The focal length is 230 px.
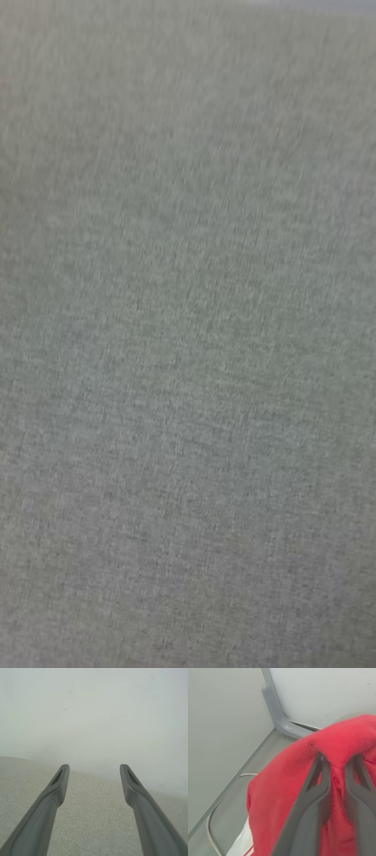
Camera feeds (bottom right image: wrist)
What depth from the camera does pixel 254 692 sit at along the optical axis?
28.12 inches

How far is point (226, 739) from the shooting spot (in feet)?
2.339

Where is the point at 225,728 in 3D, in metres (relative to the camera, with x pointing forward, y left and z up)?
(0.691, 0.153, 0.095)

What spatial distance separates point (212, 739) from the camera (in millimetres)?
678

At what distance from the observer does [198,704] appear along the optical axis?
60.3cm

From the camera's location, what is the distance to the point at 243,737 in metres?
0.760

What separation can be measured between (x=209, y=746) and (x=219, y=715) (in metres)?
0.086

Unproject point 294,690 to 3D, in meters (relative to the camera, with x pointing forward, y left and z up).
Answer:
(0.794, -0.042, 0.250)

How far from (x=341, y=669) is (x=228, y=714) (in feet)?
1.109

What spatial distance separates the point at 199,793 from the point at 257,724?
0.259 meters

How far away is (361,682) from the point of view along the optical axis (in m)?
0.582

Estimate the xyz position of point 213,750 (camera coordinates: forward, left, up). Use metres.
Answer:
(0.695, 0.182, 0.036)

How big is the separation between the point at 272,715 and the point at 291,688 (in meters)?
0.119

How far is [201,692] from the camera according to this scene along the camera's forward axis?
0.595 meters

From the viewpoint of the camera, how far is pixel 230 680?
2.093 feet

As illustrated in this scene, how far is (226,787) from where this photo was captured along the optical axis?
2.581 ft
